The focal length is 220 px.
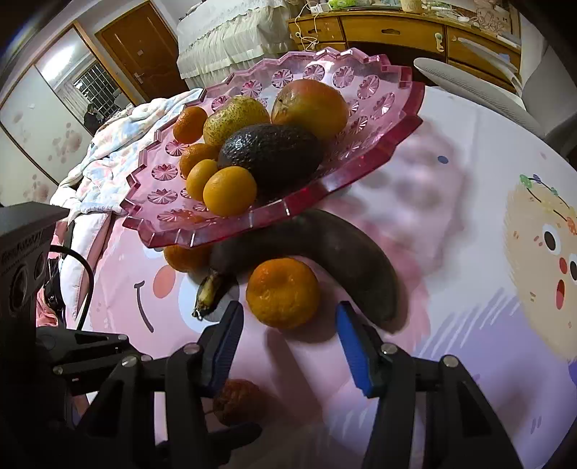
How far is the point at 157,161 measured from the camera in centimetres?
19.8

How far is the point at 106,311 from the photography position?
206 millimetres

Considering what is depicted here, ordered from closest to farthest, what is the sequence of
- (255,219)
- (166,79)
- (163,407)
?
(255,219) → (163,407) → (166,79)

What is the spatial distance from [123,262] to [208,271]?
174 mm

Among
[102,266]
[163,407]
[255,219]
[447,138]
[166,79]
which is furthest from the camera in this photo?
[166,79]

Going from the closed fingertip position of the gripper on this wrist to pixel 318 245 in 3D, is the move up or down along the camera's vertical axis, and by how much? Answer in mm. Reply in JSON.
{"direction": "up", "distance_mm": 38}

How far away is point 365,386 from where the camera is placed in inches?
2.58

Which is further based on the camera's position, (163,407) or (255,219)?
(163,407)

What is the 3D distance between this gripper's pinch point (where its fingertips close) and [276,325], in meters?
0.020

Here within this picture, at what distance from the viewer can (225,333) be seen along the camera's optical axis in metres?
0.091

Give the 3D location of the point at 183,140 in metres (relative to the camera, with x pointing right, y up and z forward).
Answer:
(-0.117, 0.118, 0.202)

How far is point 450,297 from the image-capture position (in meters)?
0.107

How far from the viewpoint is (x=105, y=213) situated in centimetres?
53.9

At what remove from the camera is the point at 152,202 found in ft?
0.528

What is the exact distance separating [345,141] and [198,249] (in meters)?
0.146

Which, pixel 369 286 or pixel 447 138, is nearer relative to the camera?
pixel 369 286

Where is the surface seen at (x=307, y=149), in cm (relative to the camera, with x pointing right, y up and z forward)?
(1.3, 7.1, 14.7)

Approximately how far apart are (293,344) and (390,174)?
0.146 meters

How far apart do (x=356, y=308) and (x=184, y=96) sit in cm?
136.4

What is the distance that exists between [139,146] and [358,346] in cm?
119.5

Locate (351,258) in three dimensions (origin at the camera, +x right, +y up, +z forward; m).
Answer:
(0.033, -0.005, 0.114)

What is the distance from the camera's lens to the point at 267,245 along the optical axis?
137 mm

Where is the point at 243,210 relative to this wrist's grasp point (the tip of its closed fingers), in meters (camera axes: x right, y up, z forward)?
(-0.029, 0.060, 0.004)

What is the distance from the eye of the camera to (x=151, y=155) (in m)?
0.196

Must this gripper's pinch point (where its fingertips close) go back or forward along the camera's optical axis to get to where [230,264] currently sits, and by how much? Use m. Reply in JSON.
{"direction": "forward", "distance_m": 0.020}

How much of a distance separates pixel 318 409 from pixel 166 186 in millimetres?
223

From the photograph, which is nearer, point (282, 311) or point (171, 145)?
point (282, 311)
